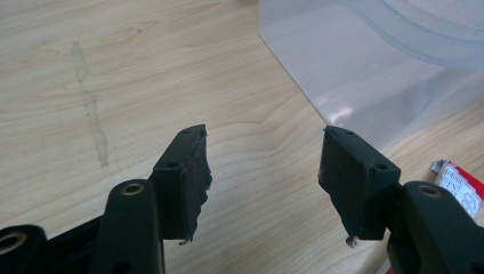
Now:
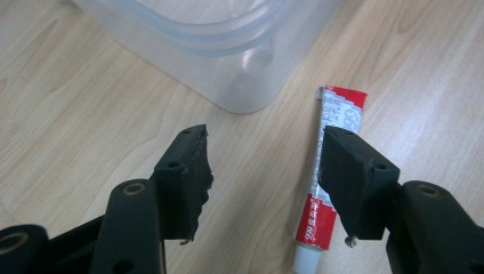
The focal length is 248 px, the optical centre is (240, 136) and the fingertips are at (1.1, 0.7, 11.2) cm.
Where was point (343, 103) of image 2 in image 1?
[464, 184]
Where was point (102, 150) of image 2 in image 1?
[206, 109]
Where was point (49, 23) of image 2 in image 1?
[213, 2]
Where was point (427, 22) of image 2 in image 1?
out of view
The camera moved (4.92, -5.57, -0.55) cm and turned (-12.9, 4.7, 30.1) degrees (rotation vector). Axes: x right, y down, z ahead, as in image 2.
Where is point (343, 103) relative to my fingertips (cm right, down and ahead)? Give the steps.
In image 1: (464, 184)
Lens distortion: small
Corrected for the turn = (464, 184) rotated by (12.9, -4.7, -30.1) degrees = (417, 20)
Parallax in y = 20 - 103 = -83 px
Pixels from centre = 20 - 136 = -116 px
Depth = (focal length * move down - pixels from centre * move ahead) / parallax = (248 * (-5.57) - (-116) * (-0.55)) / (-83) = (-1381.36 - 63.8) / (-83) = -1445.16 / (-83) = 17.4 cm
Right of the camera = (x - centre x) * depth / focal length = (343 - 240) * 17.4 / 248 = 7.2 cm
Down from the camera = (y - centre y) * depth / focal length = (103 - 136) * 17.4 / 248 = -2.3 cm
Offset = (right, down, depth) - fingertips = (7.2, -2.3, 17.4) - (1.1, 0.7, 11.2) = (6.1, -3.0, 6.2) cm
Is that point where the fingertips would close? no
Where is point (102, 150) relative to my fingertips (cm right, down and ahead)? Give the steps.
In image 1: (206, 109)
Lens distortion: small
Corrected for the turn = (206, 109) rotated by (12.9, -4.7, -30.1) degrees = (159, 80)
Parallax in y = 80 - 150 = -70 px
Pixels from centre = 80 - 136 = -56 px
Depth = (focal length * move down - pixels from centre * move ahead) / parallax = (248 * (-5.57) - (-56) * (-0.55)) / (-70) = (-1381.36 - 30.8) / (-70) = -1412.16 / (-70) = 20.2 cm
Right of the camera = (x - centre x) * depth / focal length = (102 - 240) * 20.2 / 248 = -11.2 cm
Down from the camera = (y - centre y) * depth / focal length = (150 - 136) * 20.2 / 248 = 1.1 cm
Offset = (right, down, depth) - fingertips = (-11.2, 1.1, 20.2) - (1.1, 0.7, 11.2) = (-12.3, 0.4, 9.0) cm
Is that point where the fingertips would close? no
